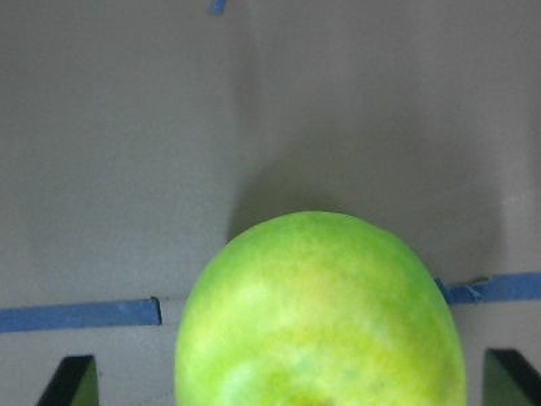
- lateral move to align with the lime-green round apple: Right: 0.007 meters
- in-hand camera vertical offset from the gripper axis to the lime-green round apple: Up: 0.008 meters
